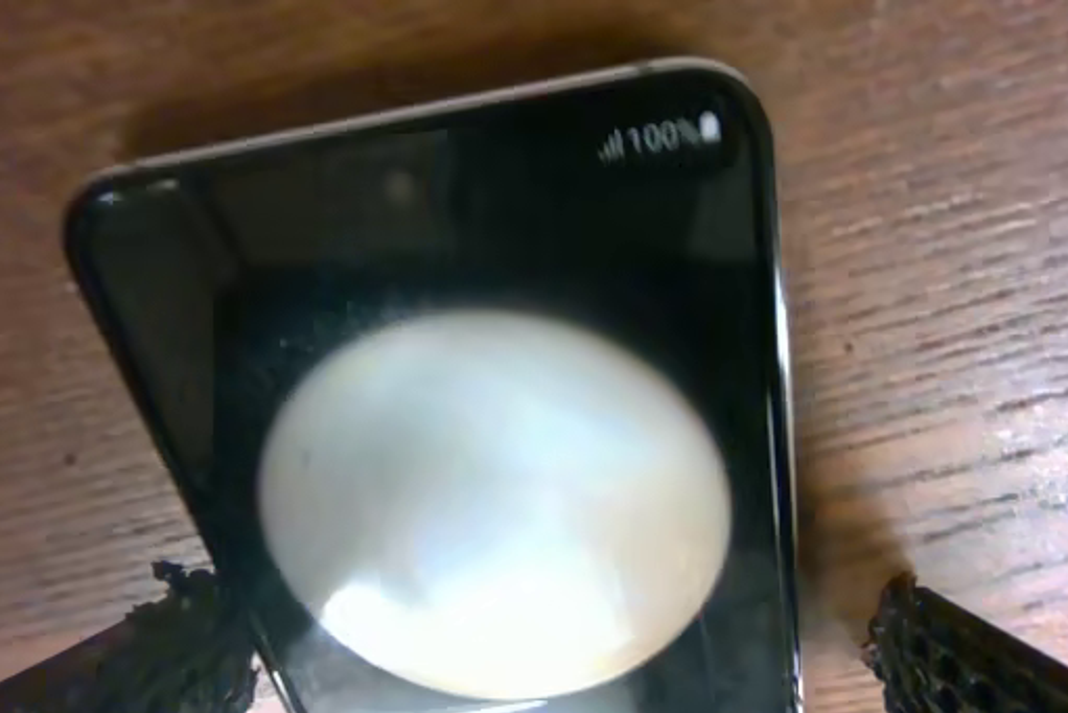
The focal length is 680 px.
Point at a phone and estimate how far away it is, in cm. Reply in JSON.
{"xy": [561, 199], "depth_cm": 6.6}
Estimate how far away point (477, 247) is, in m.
0.068
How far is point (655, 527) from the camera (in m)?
0.079
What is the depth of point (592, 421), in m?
0.074
